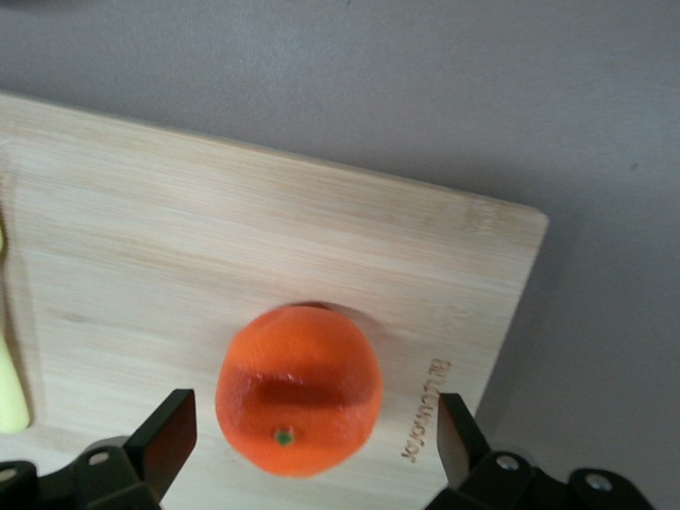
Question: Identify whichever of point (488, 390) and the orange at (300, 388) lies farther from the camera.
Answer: Point (488, 390).

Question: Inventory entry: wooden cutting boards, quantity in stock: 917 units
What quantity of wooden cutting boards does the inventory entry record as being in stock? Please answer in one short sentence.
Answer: The inventory entry records 917 units in stock.

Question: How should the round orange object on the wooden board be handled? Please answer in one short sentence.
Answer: It should be grasped gently around its sides so that it is neither squeezed too hard nor allowed to roll away.

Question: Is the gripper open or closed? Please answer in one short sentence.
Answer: The gripper is open.

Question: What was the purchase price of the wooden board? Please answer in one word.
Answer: Unknown

